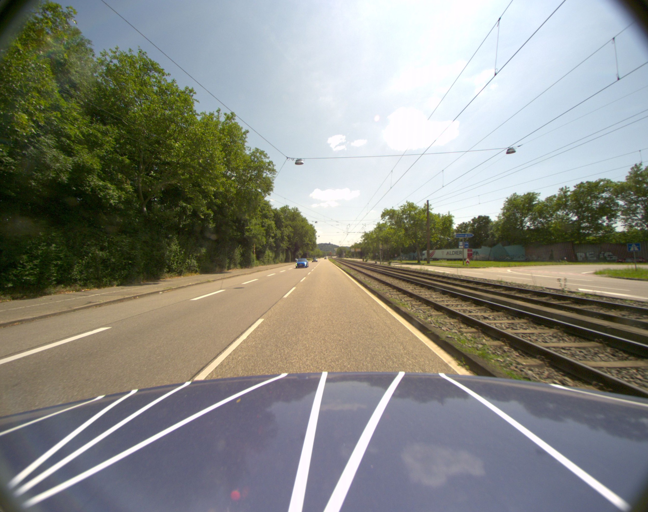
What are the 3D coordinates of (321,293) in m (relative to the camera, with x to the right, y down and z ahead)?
(-0.15, 1.60, 10.29)

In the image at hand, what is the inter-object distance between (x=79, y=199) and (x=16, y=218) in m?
3.14

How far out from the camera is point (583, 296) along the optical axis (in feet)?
25.3

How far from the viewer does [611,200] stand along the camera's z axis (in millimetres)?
44788

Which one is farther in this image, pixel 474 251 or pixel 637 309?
pixel 474 251

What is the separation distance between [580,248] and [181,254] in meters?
74.7

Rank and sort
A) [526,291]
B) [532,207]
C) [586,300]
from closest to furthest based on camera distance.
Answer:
[586,300], [526,291], [532,207]

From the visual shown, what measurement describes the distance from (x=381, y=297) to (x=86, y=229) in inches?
598

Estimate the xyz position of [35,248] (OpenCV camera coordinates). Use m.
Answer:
(-12.41, -0.42, 9.74)

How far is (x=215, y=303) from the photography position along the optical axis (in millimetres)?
8857

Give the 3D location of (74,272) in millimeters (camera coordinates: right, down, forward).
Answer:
(-12158, 691, 11029)

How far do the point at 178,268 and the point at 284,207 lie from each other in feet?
183

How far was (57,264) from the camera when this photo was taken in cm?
1035

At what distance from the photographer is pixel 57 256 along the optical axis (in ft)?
34.5

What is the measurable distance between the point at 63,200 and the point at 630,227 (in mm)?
82454

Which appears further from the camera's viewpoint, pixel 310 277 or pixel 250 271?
pixel 250 271

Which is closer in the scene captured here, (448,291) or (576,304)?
(576,304)

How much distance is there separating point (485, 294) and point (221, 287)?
13778 mm

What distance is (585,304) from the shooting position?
6.63 meters

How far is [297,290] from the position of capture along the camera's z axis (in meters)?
11.5

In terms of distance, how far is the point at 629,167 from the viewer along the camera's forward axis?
1681 inches

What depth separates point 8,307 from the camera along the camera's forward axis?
8406 mm

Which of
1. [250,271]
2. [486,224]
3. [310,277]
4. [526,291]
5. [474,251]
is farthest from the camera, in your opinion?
[486,224]
